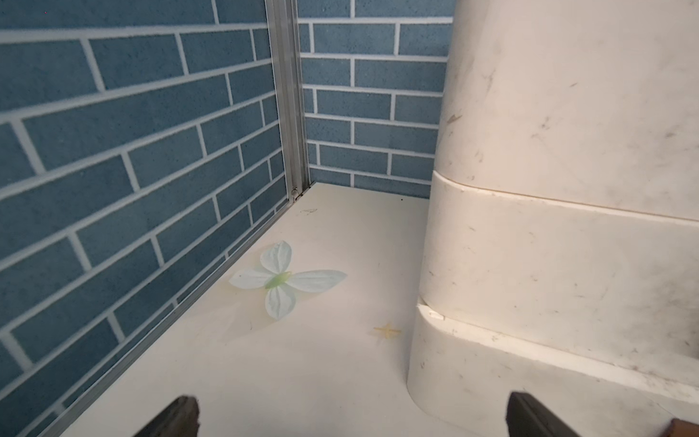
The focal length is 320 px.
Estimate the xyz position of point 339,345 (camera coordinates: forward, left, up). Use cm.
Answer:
(27.7, 0.9, -10.2)

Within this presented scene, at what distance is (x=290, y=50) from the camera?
461 millimetres

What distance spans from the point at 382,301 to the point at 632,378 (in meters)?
0.195

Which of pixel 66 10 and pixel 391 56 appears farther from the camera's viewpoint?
pixel 391 56

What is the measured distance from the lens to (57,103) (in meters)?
0.236

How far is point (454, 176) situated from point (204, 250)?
0.348 m

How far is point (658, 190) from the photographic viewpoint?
124mm

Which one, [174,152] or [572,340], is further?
[174,152]

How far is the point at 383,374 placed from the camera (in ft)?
0.824

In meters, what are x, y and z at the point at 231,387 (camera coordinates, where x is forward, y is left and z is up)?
(0.248, 0.091, -0.121)

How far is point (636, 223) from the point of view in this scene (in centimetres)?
13.1

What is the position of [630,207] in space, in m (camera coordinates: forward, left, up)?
(0.130, -0.114, 0.004)

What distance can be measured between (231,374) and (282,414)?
56 millimetres

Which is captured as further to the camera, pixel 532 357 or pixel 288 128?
pixel 288 128

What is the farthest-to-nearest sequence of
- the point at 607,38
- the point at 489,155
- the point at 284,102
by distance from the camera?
the point at 284,102
the point at 489,155
the point at 607,38

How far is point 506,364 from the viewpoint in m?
0.174

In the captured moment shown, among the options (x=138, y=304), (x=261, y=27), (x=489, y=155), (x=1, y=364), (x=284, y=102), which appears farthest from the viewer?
(x=284, y=102)

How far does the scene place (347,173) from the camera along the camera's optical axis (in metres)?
0.551

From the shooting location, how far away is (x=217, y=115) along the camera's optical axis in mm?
387

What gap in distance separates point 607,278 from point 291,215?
1.218ft

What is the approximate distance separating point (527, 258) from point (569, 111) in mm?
65

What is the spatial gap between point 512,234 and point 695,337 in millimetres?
85

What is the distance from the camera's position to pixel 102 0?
0.827 ft
